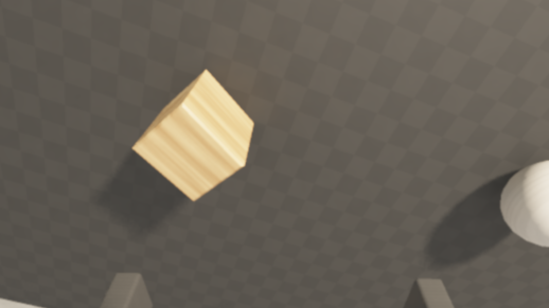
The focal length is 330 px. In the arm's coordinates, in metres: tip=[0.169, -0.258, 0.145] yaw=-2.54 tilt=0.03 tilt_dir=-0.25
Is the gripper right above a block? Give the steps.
Block: at (197, 138)
Spot straight below the gripper: (282, 158)
Error right in the picture: about -0.030 m
Error up in the picture: about 0.030 m
Picture right, in the arm's axes = (cos(yaw), sin(yaw)) = (cos(-2.54), sin(-2.54)) = (-0.824, -0.566)
Picture up, in the arm's axes = (-sin(yaw), cos(yaw)) = (0.566, -0.824)
Move = error right * picture right + error up * picture up = -0.030 * (-0.824, -0.566) + 0.030 * (0.566, -0.824) = (0.042, -0.008) m
Target = tip + move = (0.169, -0.258) + (0.042, -0.008) = (0.211, -0.266) m
Length of the move = sqrt(0.042^2 + (-0.008)^2) = 0.043 m
Lined up (within 0.02 m)? 0.043 >= 0.02, so no
